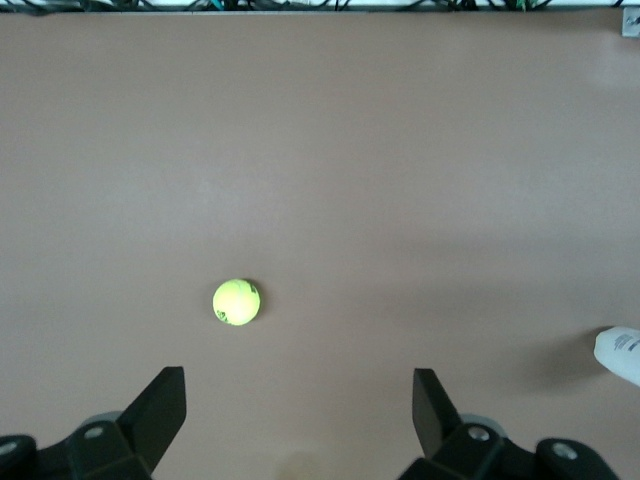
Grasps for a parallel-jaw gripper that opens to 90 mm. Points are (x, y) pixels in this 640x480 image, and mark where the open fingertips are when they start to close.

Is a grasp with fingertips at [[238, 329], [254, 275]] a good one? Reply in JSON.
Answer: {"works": true}

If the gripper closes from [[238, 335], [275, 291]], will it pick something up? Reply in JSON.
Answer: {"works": false, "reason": "slips"}

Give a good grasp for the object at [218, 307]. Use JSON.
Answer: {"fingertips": [[219, 279], [258, 321]]}

